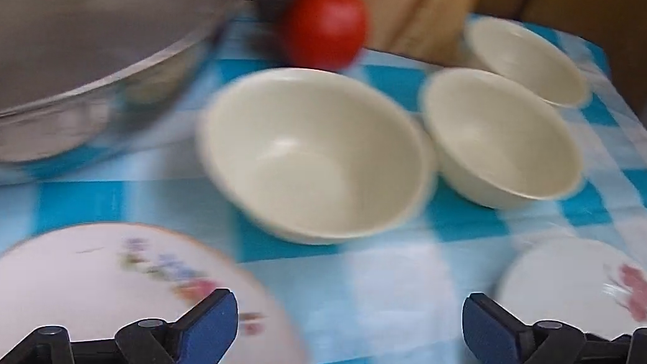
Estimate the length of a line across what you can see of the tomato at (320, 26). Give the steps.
Real span ≈ 6.1 cm
Opposite edges: (280, 22), (368, 32)
Apparent span = √((368 - 280)² + (32 - 22)²) = 89 px
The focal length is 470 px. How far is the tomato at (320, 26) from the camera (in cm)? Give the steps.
Depth = focal length · real span / apparent span = 470 · 6.1 / 89 = 32.2 cm
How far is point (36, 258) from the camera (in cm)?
17.4
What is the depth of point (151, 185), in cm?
23.4
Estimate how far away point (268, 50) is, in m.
0.332
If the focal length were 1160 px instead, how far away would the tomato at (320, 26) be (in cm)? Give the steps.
Depth = focal length · real span / apparent span = 1160 · 6.1 / 89 = 79.5 cm
